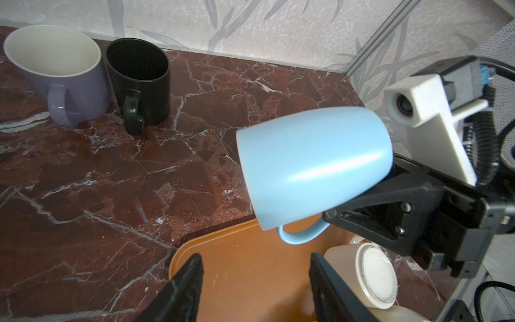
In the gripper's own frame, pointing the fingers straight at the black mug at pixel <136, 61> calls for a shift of 18.9 cm left and 9.1 cm up.
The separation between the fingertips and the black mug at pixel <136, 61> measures 34.0 cm.
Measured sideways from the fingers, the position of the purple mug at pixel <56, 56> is 28.2 cm left.
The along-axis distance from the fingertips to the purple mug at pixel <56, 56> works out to 23.4 cm.
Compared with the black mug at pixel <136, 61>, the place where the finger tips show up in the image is lower.
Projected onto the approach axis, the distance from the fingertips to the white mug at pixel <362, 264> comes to 11.3 cm.
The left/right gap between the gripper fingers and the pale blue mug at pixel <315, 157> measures 4.0 cm right.
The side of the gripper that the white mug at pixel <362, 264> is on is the right.
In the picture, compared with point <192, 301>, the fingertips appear higher.
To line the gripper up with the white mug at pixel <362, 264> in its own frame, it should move 16.0 cm right and 16.3 cm down.
